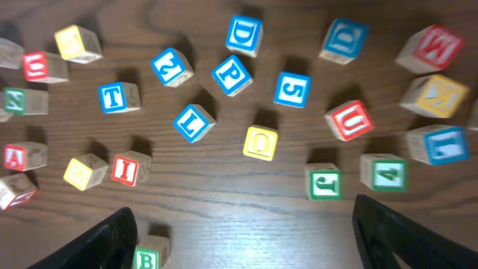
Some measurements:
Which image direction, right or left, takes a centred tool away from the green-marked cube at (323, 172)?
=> Left
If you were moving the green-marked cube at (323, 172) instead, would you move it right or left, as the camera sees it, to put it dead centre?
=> Left
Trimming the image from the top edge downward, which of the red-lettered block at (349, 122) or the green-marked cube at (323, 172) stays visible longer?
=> The green-marked cube
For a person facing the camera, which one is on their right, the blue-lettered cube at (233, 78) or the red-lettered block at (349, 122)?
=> The blue-lettered cube
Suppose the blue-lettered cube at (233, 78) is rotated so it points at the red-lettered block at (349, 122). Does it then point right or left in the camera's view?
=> Right
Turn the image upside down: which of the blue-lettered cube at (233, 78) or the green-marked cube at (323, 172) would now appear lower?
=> The blue-lettered cube
